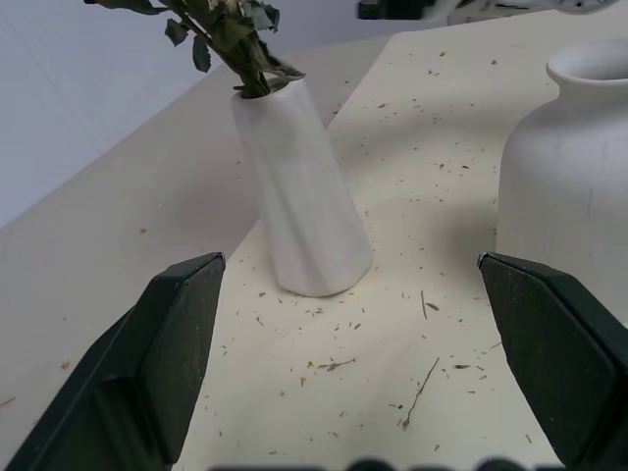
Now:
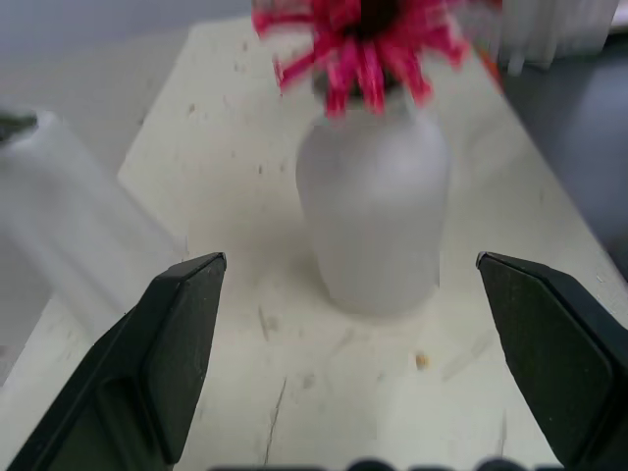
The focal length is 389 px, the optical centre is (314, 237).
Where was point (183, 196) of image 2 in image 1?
[378, 177]
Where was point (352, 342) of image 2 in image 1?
hidden
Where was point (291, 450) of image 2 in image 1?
[459, 449]
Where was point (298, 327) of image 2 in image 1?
[485, 327]
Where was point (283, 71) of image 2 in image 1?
moved
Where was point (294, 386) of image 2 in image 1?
[472, 385]
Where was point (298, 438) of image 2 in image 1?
[469, 439]
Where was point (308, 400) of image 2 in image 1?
[486, 405]
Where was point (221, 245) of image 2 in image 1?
[411, 228]
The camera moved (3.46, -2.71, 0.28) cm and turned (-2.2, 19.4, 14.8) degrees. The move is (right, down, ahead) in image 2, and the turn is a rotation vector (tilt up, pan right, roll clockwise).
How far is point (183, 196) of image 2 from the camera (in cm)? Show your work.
Same point in image 1: (378, 177)
Lens distortion: small
Without the rotation = (378, 177) rotated by (2.2, -19.4, -14.8) degrees = (227, 164)
Parallax in x = 227 - 183 = 44 px
Pixels from centre = 227 - 314 = -87 px
Depth = (focal length * move right - pixels from centre * move ahead) / parallax = (389 * 3.46 - (-87) * 0.28) / 44 = (1345.94 - (-24.36)) / 44 = 1370.3 / 44 = 31.1 cm
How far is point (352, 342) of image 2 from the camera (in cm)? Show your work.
Same point in image 1: hidden, so can't triangulate
Depth by eye: about 20.6 cm
